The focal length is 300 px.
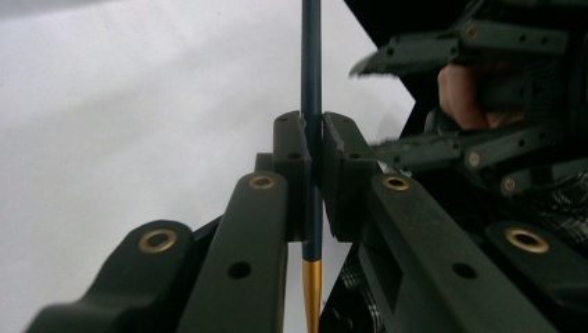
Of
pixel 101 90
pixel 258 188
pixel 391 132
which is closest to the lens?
pixel 258 188

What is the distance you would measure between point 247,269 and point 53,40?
0.625 feet

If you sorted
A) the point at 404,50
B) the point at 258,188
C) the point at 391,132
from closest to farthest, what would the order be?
1. the point at 258,188
2. the point at 404,50
3. the point at 391,132

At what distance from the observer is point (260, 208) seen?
0.213 feet

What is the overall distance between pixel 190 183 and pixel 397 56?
13.7 cm

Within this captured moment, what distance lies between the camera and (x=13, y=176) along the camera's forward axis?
5.21 inches

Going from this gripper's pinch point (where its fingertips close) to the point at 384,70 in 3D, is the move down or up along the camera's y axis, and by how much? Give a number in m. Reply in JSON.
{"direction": "up", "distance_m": 0.037}

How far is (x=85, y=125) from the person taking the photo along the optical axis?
0.524ft

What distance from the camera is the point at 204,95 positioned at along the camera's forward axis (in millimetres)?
221

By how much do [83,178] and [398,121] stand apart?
39.0 centimetres

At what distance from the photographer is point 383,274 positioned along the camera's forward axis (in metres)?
0.071

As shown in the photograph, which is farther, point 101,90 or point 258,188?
point 101,90

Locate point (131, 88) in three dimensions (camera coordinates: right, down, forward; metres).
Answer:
(-0.101, -0.049, 0.185)

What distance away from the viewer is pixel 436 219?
6.2cm

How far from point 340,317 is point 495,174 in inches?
6.00

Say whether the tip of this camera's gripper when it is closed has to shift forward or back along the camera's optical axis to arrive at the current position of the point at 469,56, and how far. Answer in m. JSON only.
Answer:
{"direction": "forward", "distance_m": 0.024}

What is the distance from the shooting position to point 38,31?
0.162 meters

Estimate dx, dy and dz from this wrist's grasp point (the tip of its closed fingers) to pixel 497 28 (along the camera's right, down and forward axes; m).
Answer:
(0.079, -0.052, 0.015)

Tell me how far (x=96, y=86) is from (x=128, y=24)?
58mm

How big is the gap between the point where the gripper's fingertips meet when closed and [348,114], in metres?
0.253

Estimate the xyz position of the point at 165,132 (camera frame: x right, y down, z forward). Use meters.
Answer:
(-0.081, -0.022, 0.189)

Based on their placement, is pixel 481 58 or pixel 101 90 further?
pixel 101 90

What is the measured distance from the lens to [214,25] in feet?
0.841

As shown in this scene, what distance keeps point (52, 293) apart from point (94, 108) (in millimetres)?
95

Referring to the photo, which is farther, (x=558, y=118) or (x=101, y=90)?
(x=101, y=90)

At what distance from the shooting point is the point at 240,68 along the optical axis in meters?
0.259

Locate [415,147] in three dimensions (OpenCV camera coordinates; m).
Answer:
(0.052, -0.008, 0.130)
